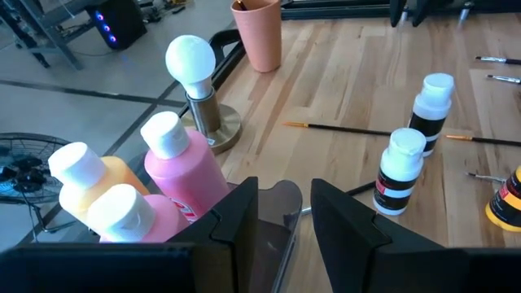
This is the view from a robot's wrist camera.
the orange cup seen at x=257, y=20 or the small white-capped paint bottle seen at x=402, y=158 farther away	The orange cup.
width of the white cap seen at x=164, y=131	2.7cm.
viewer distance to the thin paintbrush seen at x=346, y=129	36.6cm.
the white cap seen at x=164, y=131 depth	17.2cm.
